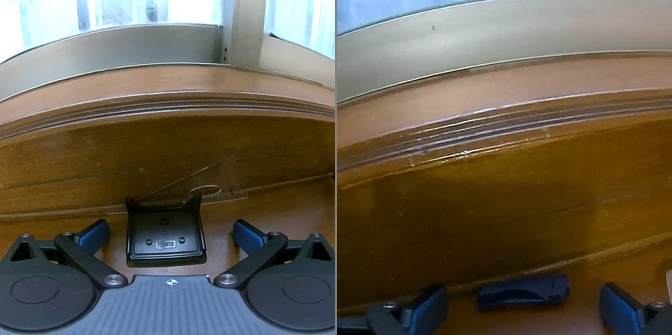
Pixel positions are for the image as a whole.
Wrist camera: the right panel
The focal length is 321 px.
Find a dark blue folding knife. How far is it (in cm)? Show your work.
Location: (524, 293)
Opposite edges: (477, 296), (569, 288)
Apparent size = √((569 − 477)² + (296 − 288)²) = 92 px
True size ≈ 4.9 cm
Depth = focal length × true size / apparent size = 321 × 4.9 / 92 = 17.1 cm
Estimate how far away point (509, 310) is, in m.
0.164
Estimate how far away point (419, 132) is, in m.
0.128
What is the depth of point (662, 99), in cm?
14.2
